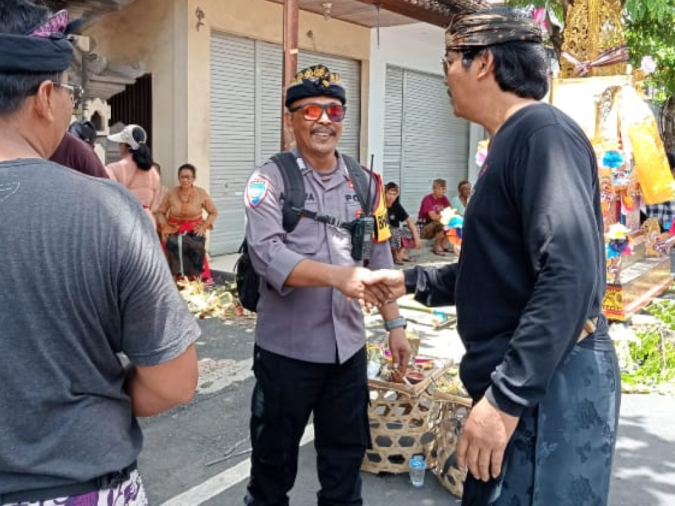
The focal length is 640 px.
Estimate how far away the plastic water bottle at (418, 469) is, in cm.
313.1
